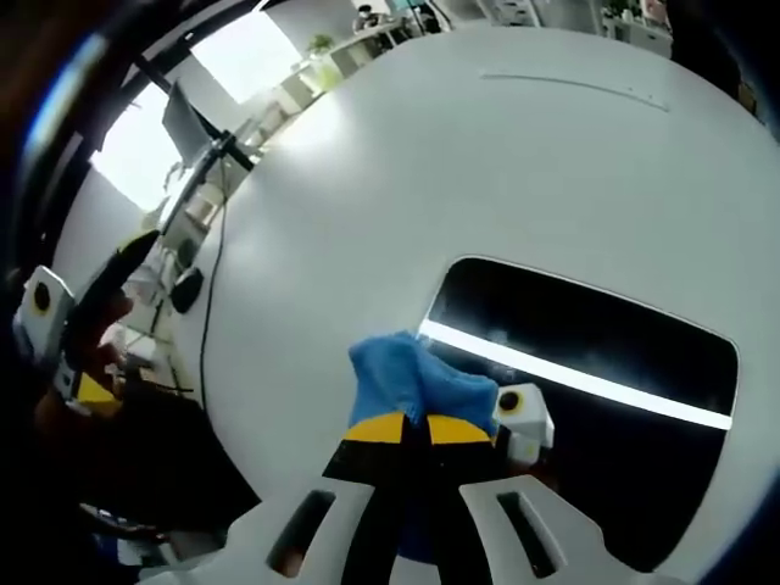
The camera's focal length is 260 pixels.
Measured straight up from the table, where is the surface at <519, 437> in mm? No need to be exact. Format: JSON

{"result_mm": 16}

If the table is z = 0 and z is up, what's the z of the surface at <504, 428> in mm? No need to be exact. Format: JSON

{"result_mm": 17}

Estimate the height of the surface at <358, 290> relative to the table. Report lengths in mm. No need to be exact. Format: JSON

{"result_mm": 0}

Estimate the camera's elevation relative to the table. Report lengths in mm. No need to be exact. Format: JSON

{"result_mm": 145}

